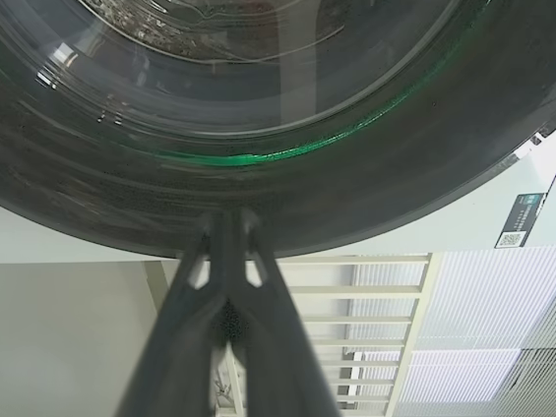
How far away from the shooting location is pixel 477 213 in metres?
0.41

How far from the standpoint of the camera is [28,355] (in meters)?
0.93

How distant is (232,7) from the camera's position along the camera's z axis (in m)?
0.30

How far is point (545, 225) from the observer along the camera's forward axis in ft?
1.39

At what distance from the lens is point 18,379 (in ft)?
2.92

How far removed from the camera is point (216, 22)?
30.8 cm

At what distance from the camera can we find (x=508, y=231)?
0.42 meters

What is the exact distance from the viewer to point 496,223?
417mm

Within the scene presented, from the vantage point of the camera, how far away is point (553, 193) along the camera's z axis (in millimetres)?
397
